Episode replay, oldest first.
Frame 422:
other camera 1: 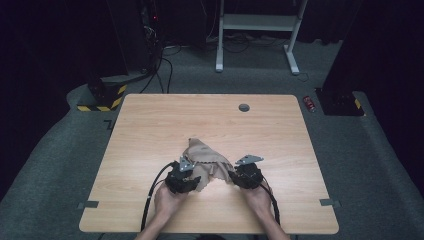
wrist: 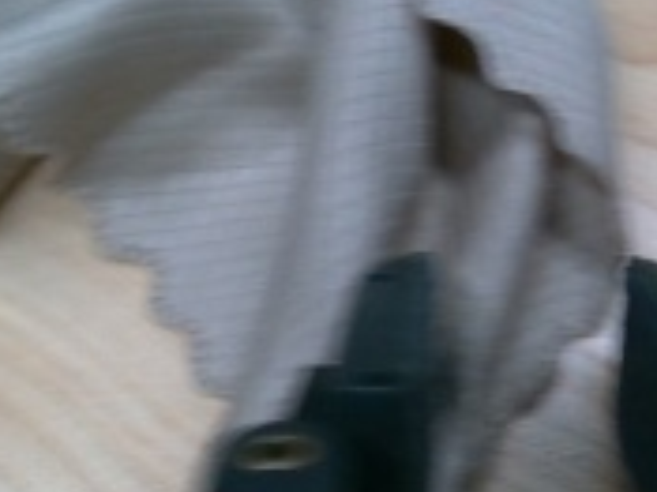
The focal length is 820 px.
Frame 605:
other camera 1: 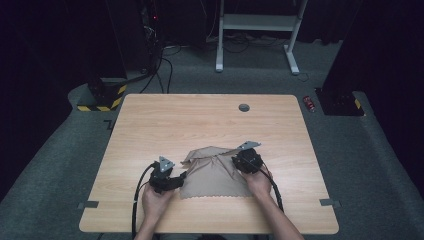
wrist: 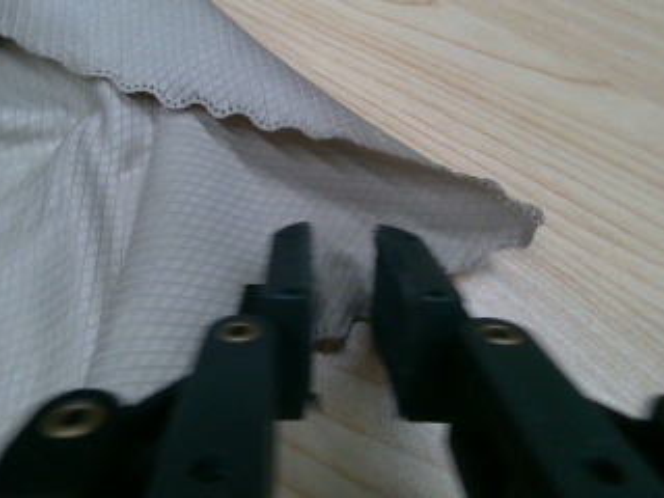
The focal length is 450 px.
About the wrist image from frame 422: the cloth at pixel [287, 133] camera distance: 0.119 m
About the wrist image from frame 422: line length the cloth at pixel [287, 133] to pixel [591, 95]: 0.043 m
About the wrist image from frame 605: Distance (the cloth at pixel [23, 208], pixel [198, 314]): 0.050 m
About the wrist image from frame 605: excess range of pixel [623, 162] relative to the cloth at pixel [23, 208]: 0.040 m
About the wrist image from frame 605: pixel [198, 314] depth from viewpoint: 0.089 m
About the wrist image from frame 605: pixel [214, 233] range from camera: 0.096 m
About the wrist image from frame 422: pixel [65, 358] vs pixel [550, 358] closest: Pixel [550, 358]
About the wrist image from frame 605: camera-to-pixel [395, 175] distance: 0.110 m
